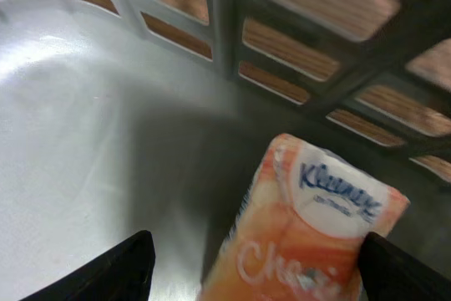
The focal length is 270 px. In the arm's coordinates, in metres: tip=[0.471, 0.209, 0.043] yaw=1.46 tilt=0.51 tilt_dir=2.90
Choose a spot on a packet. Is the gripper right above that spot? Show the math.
Packet: at (316, 203)
Spot straight below the gripper: (252, 247)
Offset right in the image ≈ 0.020 m
Offset up in the image ≈ 0.017 m
Image right, in the arm's axes = (cos(yaw), sin(yaw)) = (cos(1.46), sin(1.46)) = (0.111, 0.994)
Image up, in the arm's axes = (-sin(yaw), cos(yaw)) = (-0.994, 0.111)
Move = offset right * image right + offset up * image up = 0.020 * (0.111, 0.994) + 0.017 * (-0.994, 0.111) = (-0.015, 0.022) m
Goal = tip + move = (0.471, 0.209) + (-0.015, 0.022) = (0.456, 0.231) m
Distance to move = sqrt((-0.015)^2 + 0.022^2) = 0.027 m
Lined up (within 0.02 m)? 0.027 >= 0.02, so no
